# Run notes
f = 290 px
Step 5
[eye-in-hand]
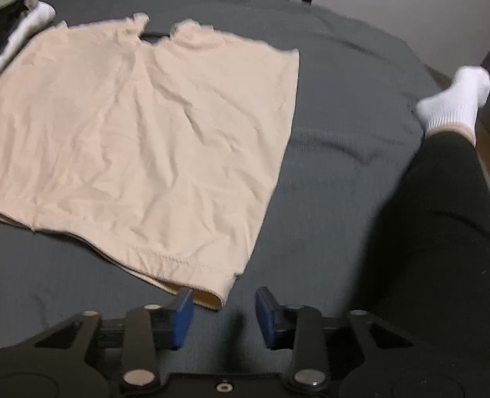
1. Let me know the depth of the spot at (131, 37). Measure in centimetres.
32.6 cm
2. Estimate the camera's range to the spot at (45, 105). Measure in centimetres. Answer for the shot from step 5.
23.7 cm
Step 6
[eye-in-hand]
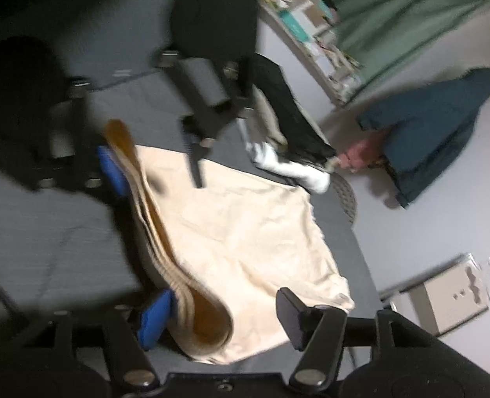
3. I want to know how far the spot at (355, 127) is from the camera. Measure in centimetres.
158.7 cm
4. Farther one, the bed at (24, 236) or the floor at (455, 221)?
the floor
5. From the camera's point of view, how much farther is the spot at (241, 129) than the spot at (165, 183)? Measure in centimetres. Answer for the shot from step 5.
4.4 cm
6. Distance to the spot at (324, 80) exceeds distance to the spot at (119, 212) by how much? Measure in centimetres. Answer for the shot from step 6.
104.5 cm
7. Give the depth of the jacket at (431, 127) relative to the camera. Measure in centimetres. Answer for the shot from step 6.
117.8 cm
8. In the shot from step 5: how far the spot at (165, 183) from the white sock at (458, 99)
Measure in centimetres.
41.3 cm
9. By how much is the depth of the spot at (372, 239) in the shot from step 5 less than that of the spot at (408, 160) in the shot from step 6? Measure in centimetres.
106.8 cm
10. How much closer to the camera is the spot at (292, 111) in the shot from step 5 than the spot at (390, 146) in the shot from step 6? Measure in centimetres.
96.8 cm
